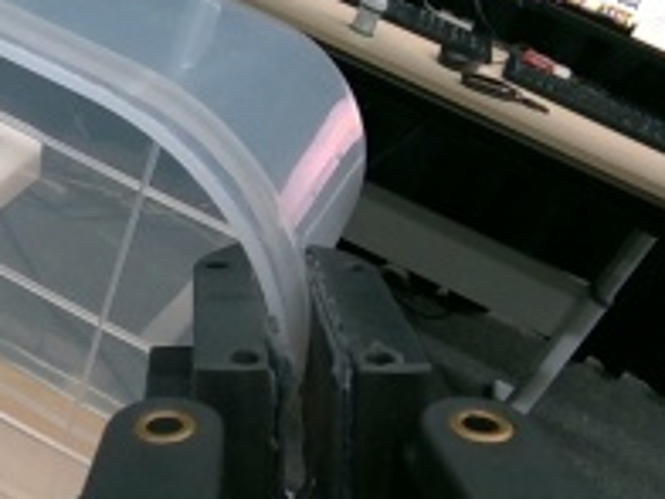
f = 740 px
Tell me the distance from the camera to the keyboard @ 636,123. 1.28m.
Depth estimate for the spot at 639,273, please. 2.03m.
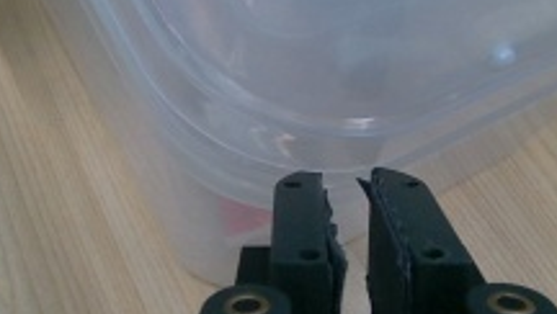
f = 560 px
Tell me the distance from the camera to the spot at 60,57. 0.23m.
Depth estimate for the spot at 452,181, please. 0.23m.
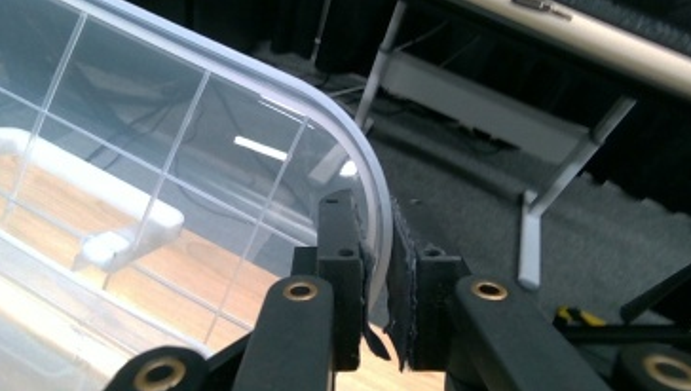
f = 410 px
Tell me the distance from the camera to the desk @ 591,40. 0.84m.
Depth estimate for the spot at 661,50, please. 0.94m.
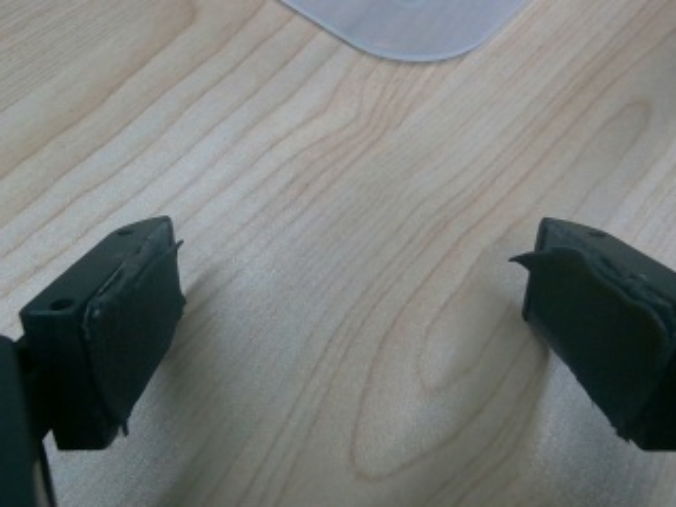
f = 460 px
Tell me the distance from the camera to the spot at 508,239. 0.11m.
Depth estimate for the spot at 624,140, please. 0.13m.
